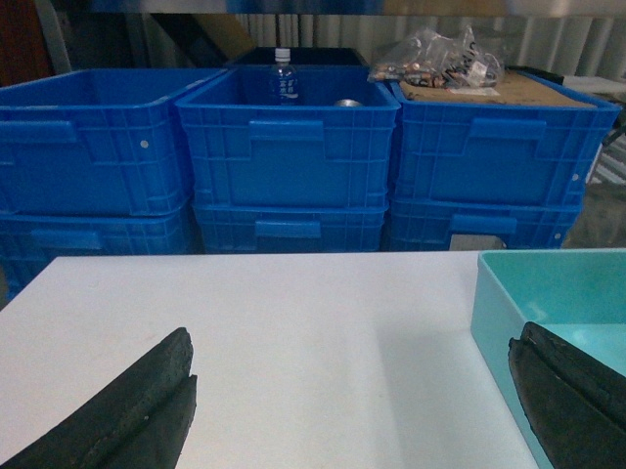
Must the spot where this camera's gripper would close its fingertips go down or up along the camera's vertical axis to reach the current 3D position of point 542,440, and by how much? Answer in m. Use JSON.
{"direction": "down", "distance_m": 0.026}

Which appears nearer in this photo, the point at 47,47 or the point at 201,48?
the point at 47,47

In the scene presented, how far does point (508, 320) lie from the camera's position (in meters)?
0.353

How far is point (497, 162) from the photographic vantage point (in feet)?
2.018

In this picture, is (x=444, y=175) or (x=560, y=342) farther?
(x=444, y=175)

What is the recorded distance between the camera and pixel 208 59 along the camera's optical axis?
1.298 m

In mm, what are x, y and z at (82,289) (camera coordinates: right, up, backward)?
(-317, -60, -523)

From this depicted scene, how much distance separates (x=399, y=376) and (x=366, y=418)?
62mm

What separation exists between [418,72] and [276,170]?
0.365m

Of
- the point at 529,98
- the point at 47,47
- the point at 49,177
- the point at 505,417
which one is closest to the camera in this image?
the point at 505,417

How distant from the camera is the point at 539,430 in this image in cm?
9.7

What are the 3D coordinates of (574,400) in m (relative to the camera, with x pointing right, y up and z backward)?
(0.052, -0.032, -0.081)

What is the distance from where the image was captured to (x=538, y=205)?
0.648 meters

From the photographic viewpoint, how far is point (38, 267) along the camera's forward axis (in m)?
0.633

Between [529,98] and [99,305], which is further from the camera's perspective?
[529,98]

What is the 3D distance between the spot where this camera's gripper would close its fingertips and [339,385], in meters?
0.314

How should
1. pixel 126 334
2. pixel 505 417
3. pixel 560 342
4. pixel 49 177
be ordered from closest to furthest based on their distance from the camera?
pixel 560 342
pixel 505 417
pixel 126 334
pixel 49 177

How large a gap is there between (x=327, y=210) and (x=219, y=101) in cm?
30.5

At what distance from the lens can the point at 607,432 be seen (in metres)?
0.073

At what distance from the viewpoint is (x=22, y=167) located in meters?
0.549

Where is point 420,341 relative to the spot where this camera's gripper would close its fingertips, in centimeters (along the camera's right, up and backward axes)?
(10.1, -8.6, -34.3)

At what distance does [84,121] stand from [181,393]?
53.6cm

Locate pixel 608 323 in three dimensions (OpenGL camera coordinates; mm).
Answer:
(335, -93, -459)

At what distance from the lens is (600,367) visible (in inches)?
3.12

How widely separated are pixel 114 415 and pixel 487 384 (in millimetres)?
394

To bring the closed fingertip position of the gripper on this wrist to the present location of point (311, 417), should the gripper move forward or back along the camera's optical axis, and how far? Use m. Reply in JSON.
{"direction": "forward", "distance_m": 0.260}

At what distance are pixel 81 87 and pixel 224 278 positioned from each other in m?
0.545
